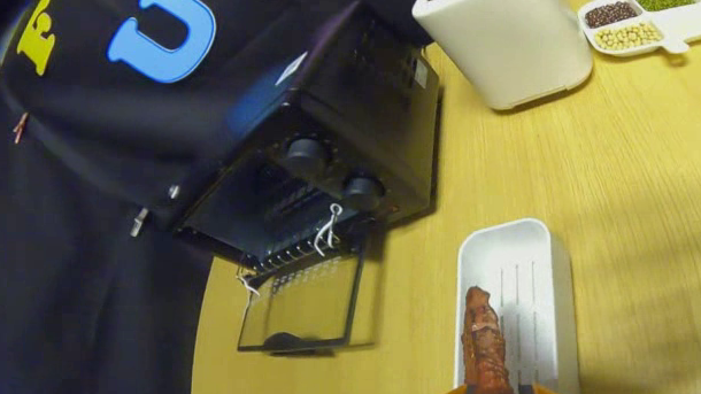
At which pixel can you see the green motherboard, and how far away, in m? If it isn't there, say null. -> null
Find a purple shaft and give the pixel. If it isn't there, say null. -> null
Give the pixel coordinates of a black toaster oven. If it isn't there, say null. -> (325, 143)
